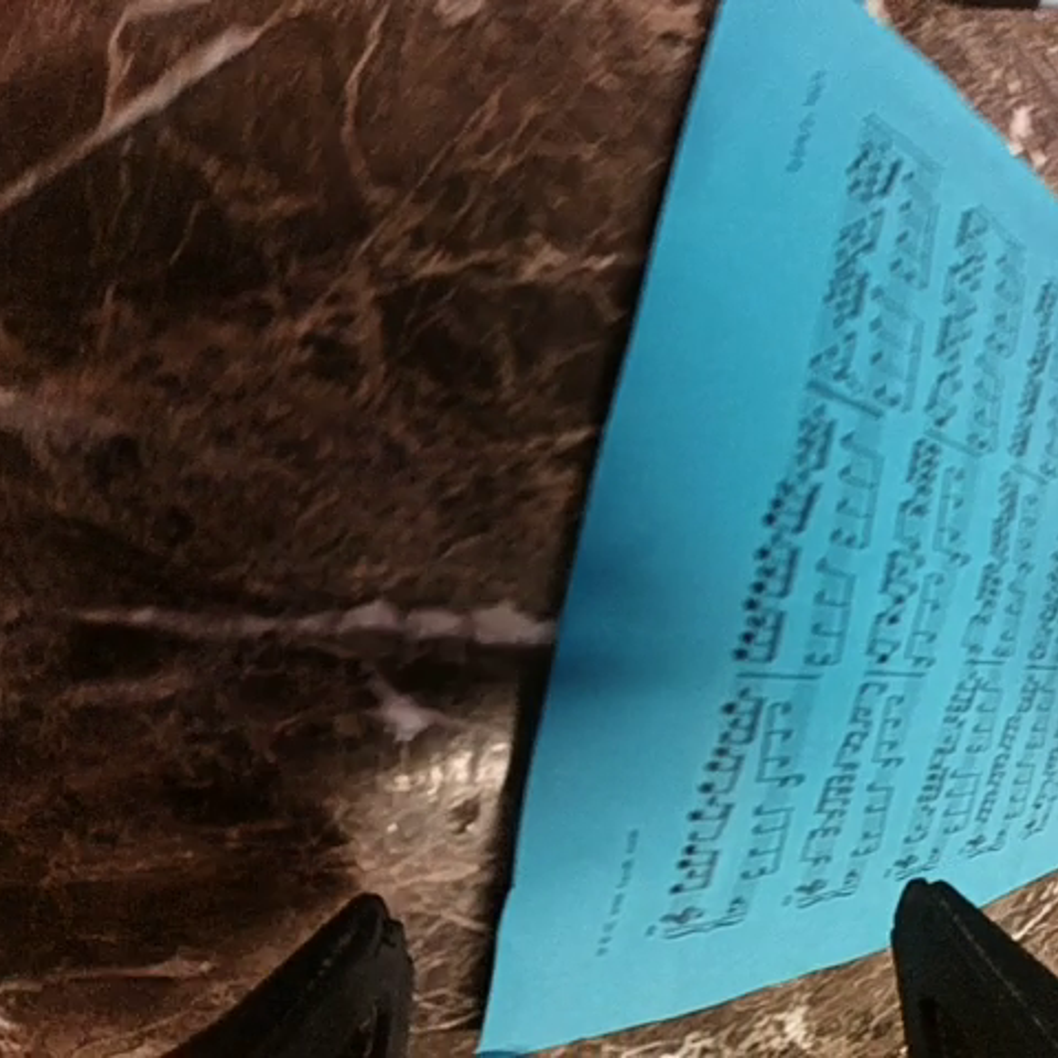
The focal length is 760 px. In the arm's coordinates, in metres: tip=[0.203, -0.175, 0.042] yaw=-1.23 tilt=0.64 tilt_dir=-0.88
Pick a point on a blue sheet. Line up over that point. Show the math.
Blue sheet: pixel (913, 468)
Going straight down, the gripper lands at: (548, 830)
Error right in the picture ~ 0.088 m
Error up in the picture ~ 0.053 m
Picture right, in the arm's axes = (cos(yaw), sin(yaw)) = (cos(-1.23), sin(-1.23)) = (0.334, -0.942)
Picture up, in the arm's axes = (-sin(yaw), cos(yaw)) = (0.942, 0.334)
Move = error right * picture right + error up * picture up = 0.088 * (0.334, -0.942) + 0.053 * (0.942, 0.334) = (0.079, -0.065) m
Goal = tip + move = (0.203, -0.175) + (0.079, -0.065) = (0.282, -0.240) m
Length of the move = sqrt(0.079**2 + (-0.065)**2) = 0.102 m
Lined up already (within 0.02 m)? 0.102 >= 0.02, so no
